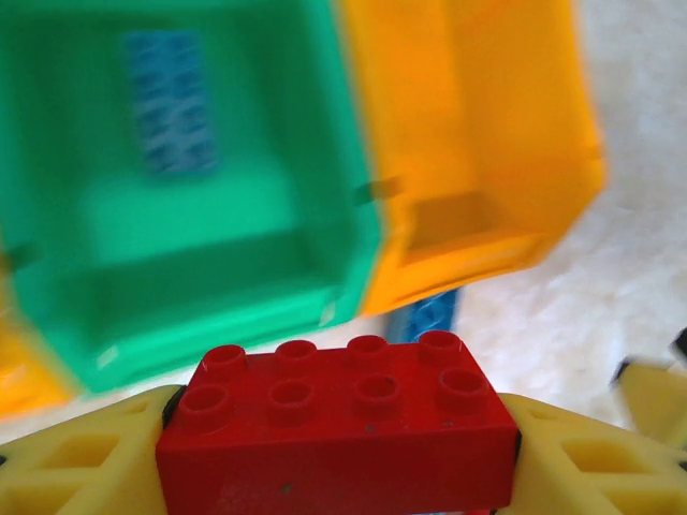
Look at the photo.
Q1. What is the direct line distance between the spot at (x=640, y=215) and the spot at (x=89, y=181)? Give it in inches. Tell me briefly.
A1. That's roughly 14.5 inches.

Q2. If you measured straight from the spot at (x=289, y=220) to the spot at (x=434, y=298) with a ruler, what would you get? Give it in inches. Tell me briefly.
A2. I'd say 3.5 inches.

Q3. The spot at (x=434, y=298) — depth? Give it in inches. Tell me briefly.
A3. Roughly 9.1 inches.

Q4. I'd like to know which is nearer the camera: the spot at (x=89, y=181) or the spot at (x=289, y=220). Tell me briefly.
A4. The spot at (x=89, y=181) is nearer.

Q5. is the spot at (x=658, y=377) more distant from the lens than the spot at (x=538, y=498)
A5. yes

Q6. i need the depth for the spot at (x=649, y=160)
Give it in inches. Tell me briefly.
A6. That's 12.7 inches.

